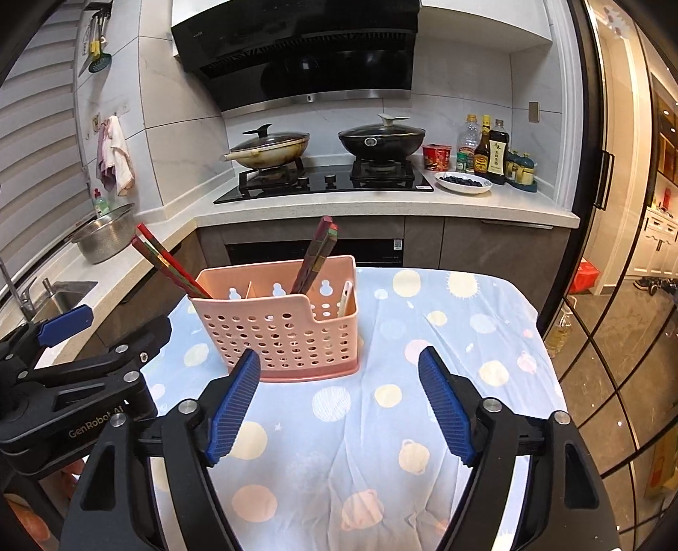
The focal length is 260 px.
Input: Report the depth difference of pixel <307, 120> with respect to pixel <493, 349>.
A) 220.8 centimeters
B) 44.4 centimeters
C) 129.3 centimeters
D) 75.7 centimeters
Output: D
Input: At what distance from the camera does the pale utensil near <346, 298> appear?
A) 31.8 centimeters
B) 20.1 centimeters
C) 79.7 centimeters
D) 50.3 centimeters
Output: A
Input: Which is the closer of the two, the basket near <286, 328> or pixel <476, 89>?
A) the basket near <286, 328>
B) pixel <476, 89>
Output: A
